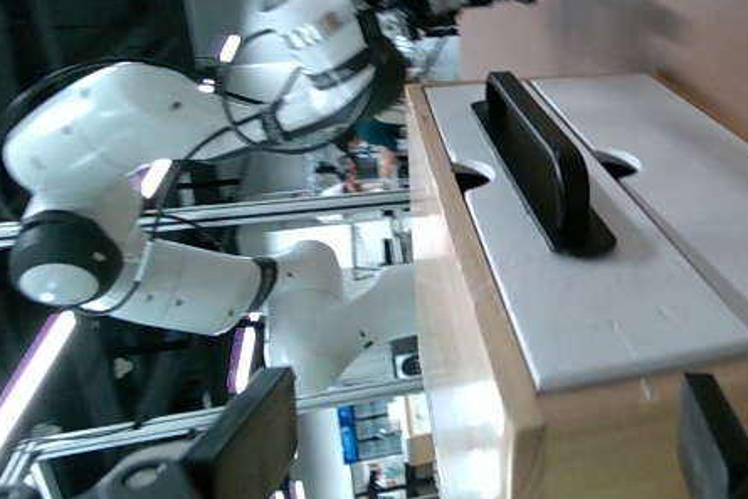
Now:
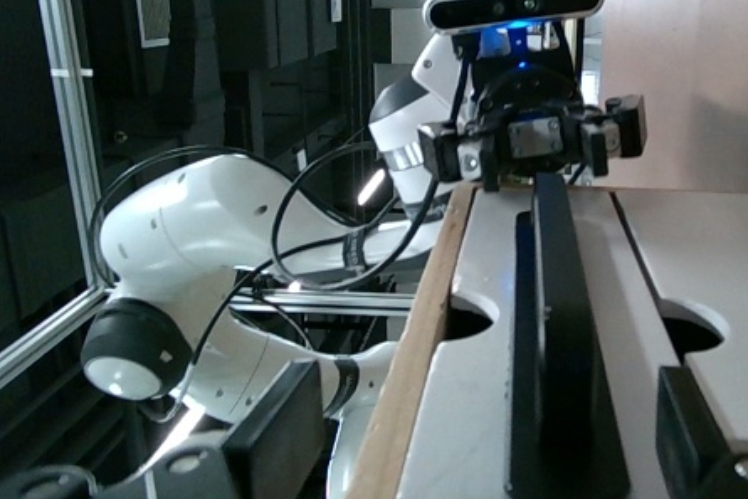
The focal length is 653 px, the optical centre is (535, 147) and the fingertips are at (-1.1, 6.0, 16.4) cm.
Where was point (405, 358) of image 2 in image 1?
[448, 202]
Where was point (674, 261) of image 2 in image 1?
[593, 125]
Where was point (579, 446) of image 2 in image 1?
[582, 226]
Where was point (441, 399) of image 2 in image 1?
[486, 218]
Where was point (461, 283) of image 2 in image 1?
[456, 155]
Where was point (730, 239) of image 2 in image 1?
[624, 107]
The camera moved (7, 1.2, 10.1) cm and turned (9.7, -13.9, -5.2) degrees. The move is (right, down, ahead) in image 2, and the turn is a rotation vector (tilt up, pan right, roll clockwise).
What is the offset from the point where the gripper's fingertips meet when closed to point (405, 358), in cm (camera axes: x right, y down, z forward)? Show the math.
Match in image 1: (448, 202)
Lens distortion: small
Corrected for the turn = (448, 202) rotated by (-9.7, 13.9, 5.2) degrees = (597, 315)
Parallax in x = 597 - 405 = 192 px
Pixels from centre = 597 - 535 = 62 px
Depth = (focal length · move right - pixels from centre · move ahead) / parallax = (653 · 7 - 62 · 10.1) / 192 = (4571 - 626.2) / 192 = 3944.8 / 192 = 20.5 cm
Right of the camera = (x - centre x) · depth / focal length = (405 - 535) · 20.5 / 653 = -4.1 cm
Down from the camera = (y - centre y) · depth / focal length = (358 - 147) · 20.5 / 653 = 6.6 cm
From the fingertips = (right, down, depth) - fingertips = (-4.1, 6.6, 20.5) - (-1.1, 6.0, 16.4) = (-3.0, 0.6, 4.1) cm
Between the fingers? no
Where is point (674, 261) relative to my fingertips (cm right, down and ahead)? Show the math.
Match in image 1: (593, 125)
Lens distortion: small
Corrected for the turn = (593, 125) rotated by (-9.7, 13.9, 5.2) degrees = (758, 252)
Parallax in x = 758 - 674 = 84 px
Pixels from centre = 758 - 535 = 223 px
Depth = (focal length · move right - pixels from centre · move ahead) / parallax = (653 · 7 - 223 · 10.1) / 84 = (4571 - 2252.3) / 84 = 2318.7 / 84 = 27.6 cm
Right of the camera = (x - centre x) · depth / focal length = (674 - 535) · 27.6 / 653 = 5.9 cm
Down from the camera = (y - centre y) · depth / focal length = (261 - 147) · 27.6 / 653 = 4.8 cm
From the fingertips = (right, down, depth) - fingertips = (5.9, 4.8, 27.6) - (-1.1, 6.0, 16.4) = (7.0, -1.2, 11.2) cm
Between the fingers? no
